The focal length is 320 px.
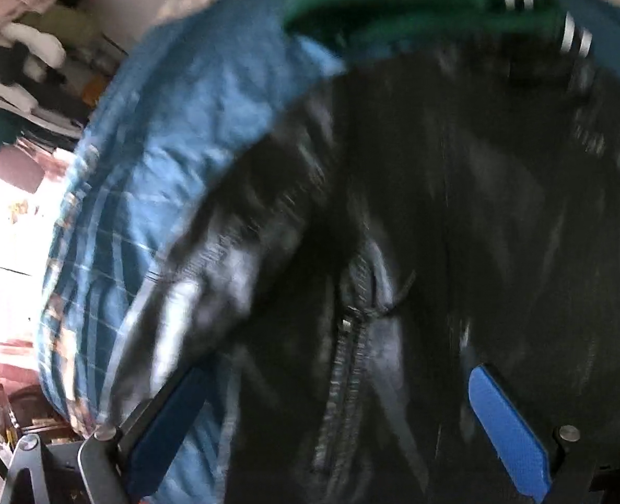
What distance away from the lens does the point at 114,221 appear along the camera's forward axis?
1.327 feet

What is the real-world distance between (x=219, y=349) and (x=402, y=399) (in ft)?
0.512

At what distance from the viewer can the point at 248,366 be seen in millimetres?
245

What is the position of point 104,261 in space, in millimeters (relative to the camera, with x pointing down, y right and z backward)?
(10, -293, -390)

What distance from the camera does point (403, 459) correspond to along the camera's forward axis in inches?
7.03

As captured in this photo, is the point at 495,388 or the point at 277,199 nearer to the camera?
the point at 495,388

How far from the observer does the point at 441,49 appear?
23.7 centimetres

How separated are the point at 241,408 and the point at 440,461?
158mm

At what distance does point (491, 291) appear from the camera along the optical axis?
18.5 cm

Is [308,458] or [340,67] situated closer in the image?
[308,458]

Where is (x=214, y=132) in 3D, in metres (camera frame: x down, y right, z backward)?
(-0.139, -0.113, -0.347)

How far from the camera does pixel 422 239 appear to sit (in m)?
0.212

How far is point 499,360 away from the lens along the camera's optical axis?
0.561 feet

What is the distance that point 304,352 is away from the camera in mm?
232

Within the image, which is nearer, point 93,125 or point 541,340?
point 541,340

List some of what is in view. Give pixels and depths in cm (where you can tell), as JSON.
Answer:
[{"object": "black leather jacket", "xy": [464, 241], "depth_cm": 20.0}, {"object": "clothes rack", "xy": [4, 73]}, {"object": "blue striped bedspread", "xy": [166, 136], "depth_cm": 39.6}]

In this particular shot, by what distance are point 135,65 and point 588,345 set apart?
0.816 m

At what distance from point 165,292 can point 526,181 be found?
0.335 meters
